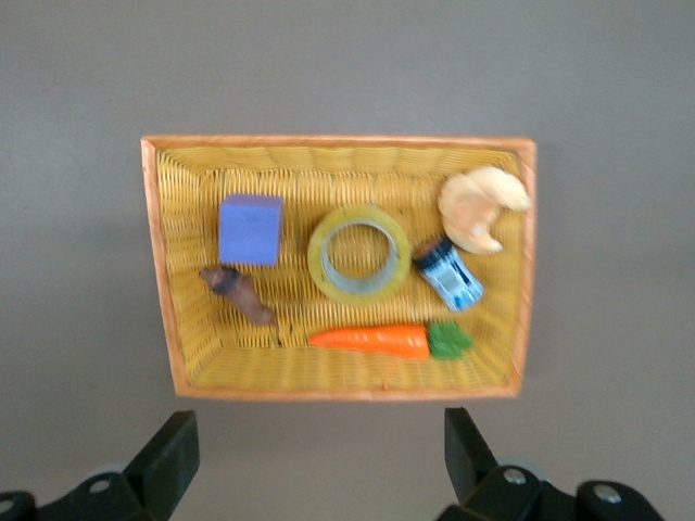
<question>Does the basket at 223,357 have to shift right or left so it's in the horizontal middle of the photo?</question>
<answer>right</answer>
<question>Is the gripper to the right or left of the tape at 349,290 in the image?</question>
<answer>left</answer>
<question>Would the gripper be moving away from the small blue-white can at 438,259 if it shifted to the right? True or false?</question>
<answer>False</answer>
